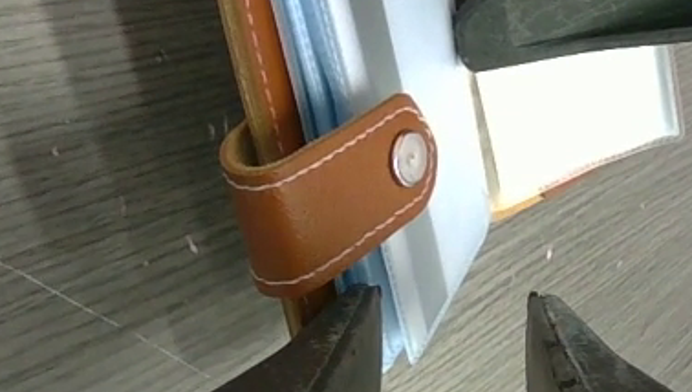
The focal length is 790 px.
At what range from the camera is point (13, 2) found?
4.98 inches

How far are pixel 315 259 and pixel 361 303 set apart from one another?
0.012m

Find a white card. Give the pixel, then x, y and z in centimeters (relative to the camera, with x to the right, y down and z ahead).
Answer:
[583,112], at (6.3, -2.2, 20.3)

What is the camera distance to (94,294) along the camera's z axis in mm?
144

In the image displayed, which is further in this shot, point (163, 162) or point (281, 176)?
point (163, 162)

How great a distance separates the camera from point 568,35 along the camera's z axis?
165mm

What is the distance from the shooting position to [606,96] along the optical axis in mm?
208

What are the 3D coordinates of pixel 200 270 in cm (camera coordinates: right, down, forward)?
(-2.7, 1.4, 15.8)

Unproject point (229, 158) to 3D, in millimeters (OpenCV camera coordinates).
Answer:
(-17, -6, 125)

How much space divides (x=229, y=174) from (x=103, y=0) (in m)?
0.038

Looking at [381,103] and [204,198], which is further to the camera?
[204,198]

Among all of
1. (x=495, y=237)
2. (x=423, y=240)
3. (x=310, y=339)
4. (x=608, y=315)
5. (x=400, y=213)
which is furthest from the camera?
(x=608, y=315)

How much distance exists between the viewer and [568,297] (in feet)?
0.840

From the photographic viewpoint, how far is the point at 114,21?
0.450ft

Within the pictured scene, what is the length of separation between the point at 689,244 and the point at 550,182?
0.479ft

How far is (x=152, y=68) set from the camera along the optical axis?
14.3 centimetres

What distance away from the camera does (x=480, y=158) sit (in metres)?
0.180
